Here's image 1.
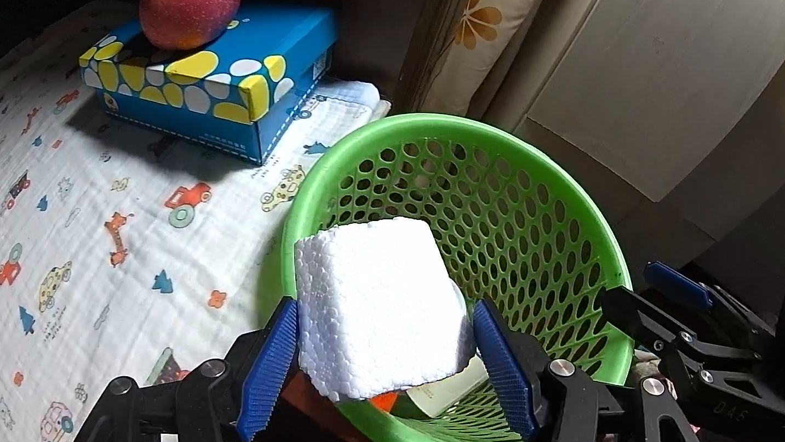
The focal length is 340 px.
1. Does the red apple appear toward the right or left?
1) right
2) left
2) left
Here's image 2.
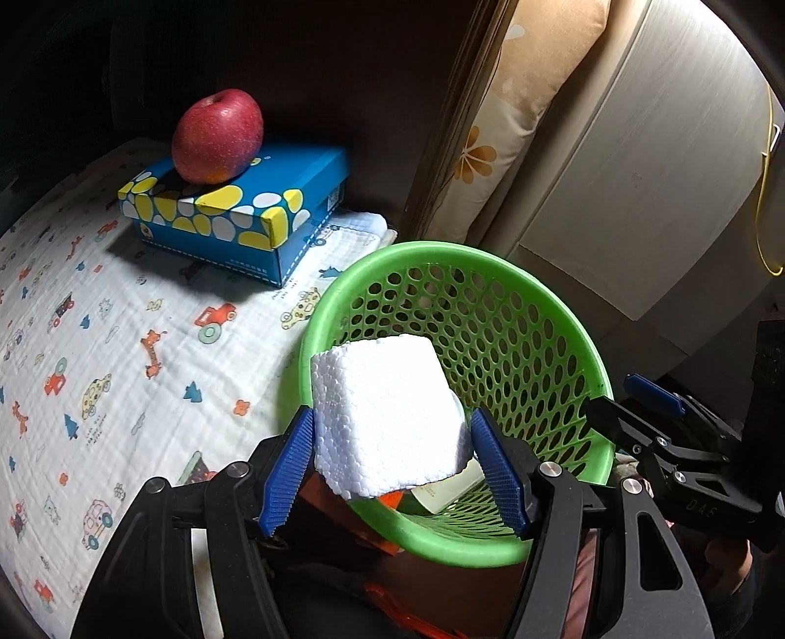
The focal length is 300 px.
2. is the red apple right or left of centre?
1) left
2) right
1) left
